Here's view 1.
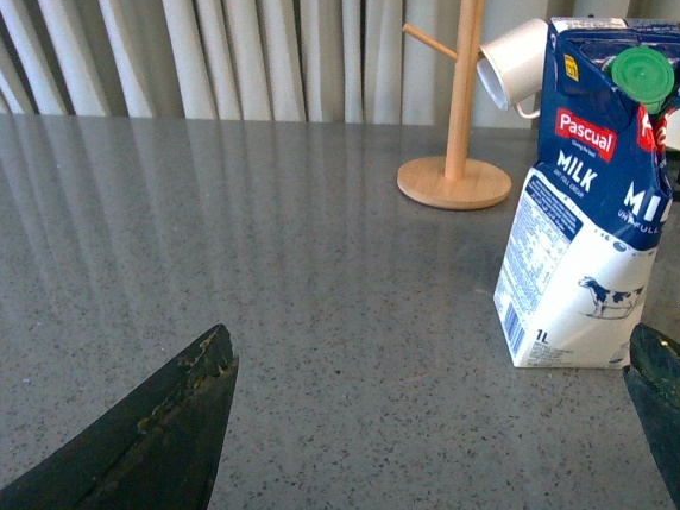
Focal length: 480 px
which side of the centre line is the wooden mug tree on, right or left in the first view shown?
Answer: Right.
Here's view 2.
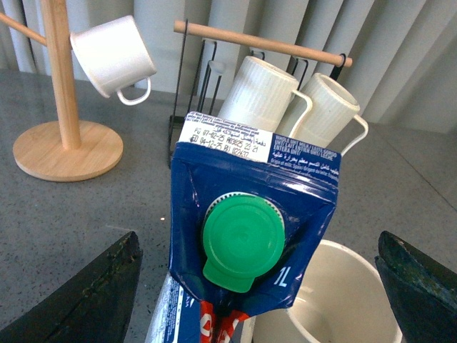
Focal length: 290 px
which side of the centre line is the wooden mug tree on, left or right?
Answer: Left.
